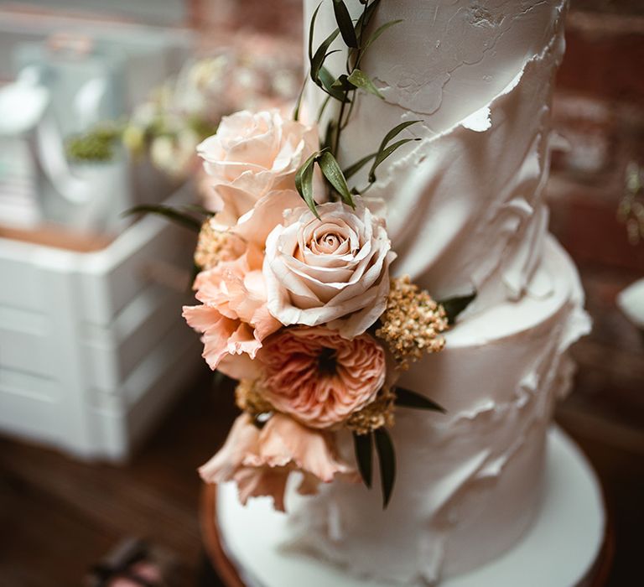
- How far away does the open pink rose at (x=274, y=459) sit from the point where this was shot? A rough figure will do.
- 55 cm.
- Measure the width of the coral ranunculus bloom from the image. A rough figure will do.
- 6 cm.
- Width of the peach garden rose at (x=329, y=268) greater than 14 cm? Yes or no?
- No.
